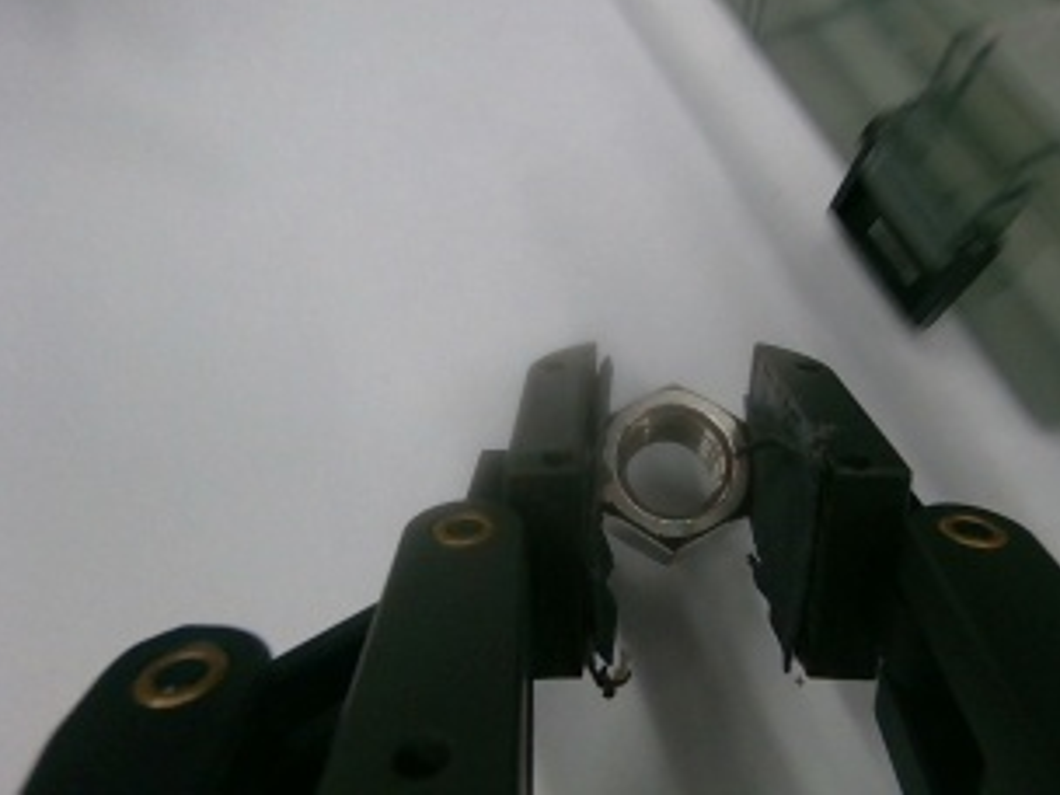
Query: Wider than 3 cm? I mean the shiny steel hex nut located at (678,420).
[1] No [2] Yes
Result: 1
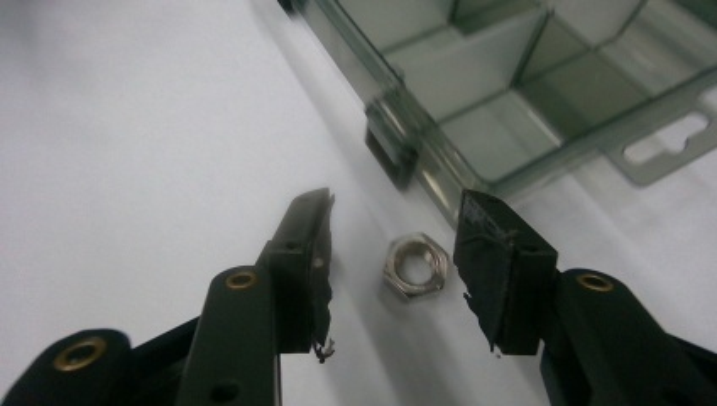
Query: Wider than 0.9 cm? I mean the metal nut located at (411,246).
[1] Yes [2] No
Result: 1
